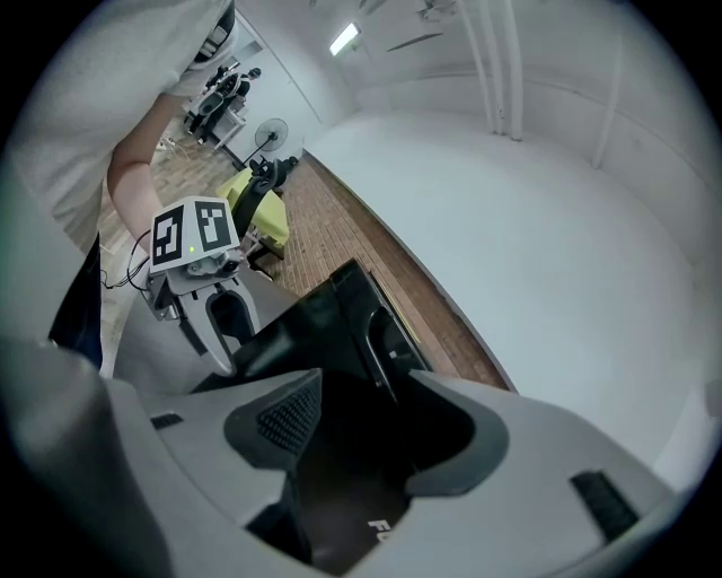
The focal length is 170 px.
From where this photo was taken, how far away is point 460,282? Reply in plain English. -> Depth: 0.681 meters.
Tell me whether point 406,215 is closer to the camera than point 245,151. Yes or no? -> yes
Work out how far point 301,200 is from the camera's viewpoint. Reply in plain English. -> About 2.069 meters.
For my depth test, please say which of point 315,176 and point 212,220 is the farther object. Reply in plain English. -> That's point 315,176.
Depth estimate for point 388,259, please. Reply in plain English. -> 1.049 meters from the camera.
